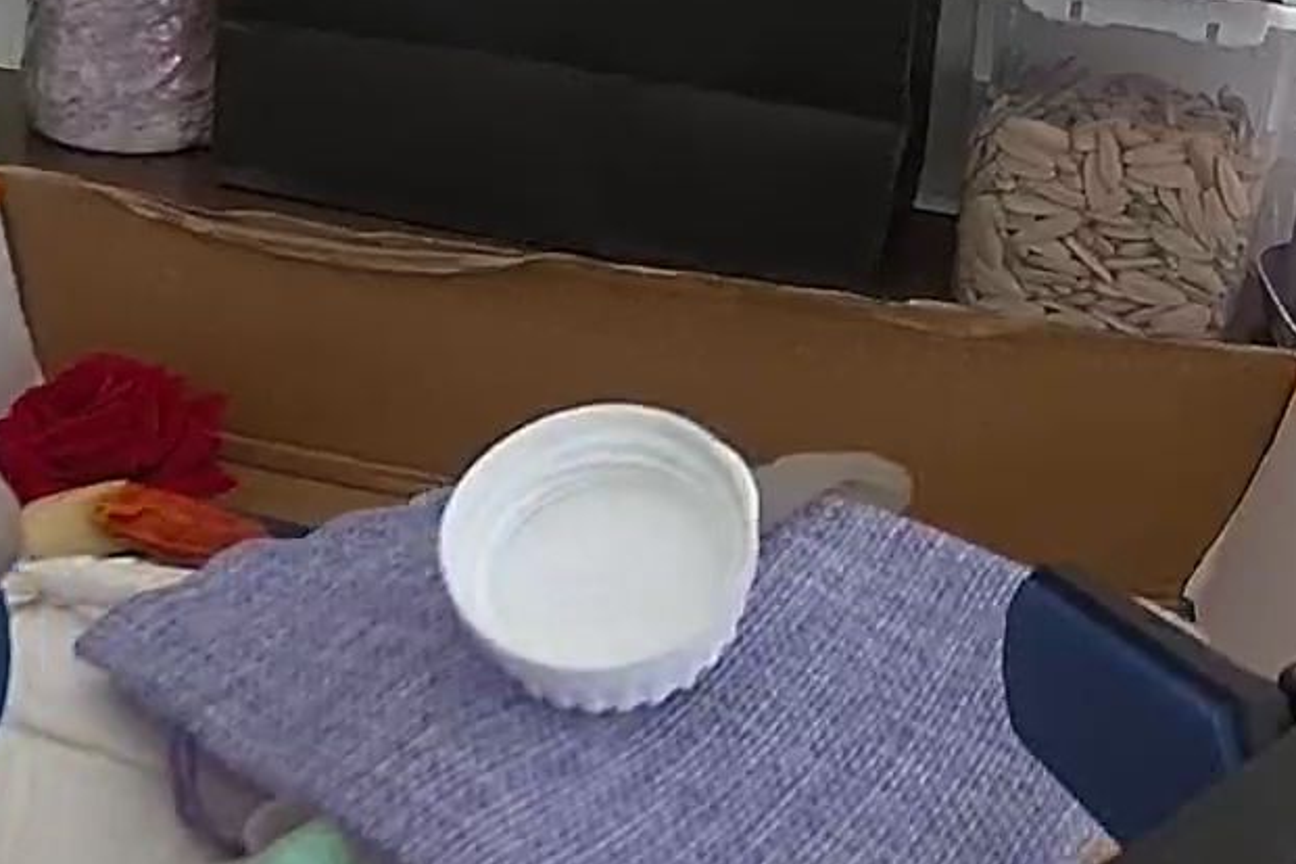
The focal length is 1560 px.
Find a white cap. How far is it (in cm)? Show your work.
Location: (600, 558)
Endpoints: (439, 559), (758, 559)
Apparent span = 758 - 439 = 319 px
Physical span: about 4.1 cm
Distance from the camera = focal length * physical span / apparent span = 1560 * 4.1 / 319 = 20.1 cm
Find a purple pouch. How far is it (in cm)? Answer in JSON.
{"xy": [616, 789], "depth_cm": 17.9}
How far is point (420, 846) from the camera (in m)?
0.165
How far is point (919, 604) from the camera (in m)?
0.208
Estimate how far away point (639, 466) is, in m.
0.203
